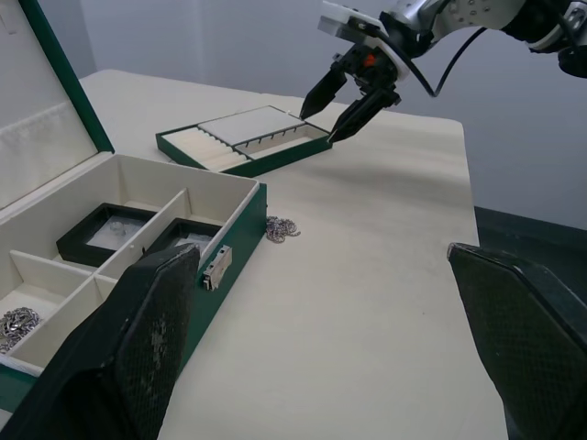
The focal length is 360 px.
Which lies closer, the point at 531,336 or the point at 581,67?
the point at 531,336

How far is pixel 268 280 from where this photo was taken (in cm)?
31.8

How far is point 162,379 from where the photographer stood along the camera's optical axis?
71mm

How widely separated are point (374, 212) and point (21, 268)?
336 millimetres

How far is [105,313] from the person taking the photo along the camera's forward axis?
6.4 cm

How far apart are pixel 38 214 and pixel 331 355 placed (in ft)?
0.861

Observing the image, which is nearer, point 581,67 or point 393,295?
point 393,295

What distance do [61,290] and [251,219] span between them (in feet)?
0.528

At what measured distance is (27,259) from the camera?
0.890 ft

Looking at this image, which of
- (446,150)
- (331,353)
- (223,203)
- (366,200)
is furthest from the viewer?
(446,150)

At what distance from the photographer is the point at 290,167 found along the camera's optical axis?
48.4cm

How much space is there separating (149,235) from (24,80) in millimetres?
170

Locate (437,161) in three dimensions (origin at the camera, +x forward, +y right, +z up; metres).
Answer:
(0.515, 0.206, 0.084)

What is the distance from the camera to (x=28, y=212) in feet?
0.933

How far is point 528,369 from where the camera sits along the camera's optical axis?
6.9 centimetres

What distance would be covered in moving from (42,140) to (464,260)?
36.0 centimetres

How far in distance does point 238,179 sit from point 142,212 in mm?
102

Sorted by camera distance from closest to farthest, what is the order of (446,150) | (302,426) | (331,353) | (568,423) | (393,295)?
(568,423) → (302,426) → (331,353) → (393,295) → (446,150)

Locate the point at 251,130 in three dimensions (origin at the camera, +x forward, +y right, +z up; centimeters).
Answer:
(52.1, -6.3, 13.0)

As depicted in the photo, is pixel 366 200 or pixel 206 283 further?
pixel 366 200

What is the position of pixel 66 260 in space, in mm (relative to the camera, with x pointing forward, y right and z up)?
(313, -202, -36)

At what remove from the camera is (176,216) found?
13.83 inches

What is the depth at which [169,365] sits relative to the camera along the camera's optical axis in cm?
7.4
